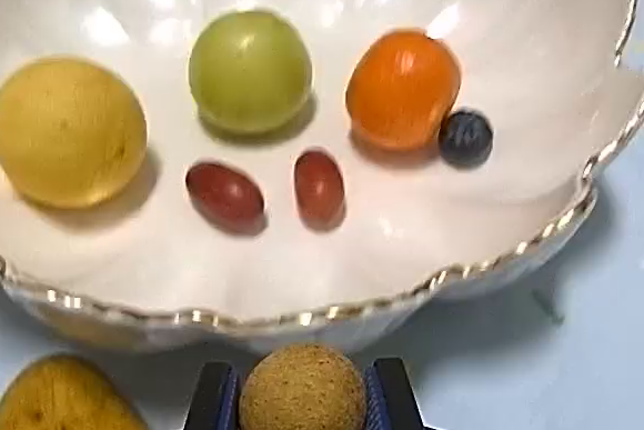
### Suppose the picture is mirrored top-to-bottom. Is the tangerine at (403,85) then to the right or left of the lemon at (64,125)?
right

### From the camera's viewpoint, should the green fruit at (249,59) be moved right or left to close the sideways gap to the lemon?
left

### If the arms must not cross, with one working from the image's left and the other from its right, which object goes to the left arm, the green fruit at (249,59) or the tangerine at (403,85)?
the green fruit

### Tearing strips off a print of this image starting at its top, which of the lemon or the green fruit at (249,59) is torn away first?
the green fruit

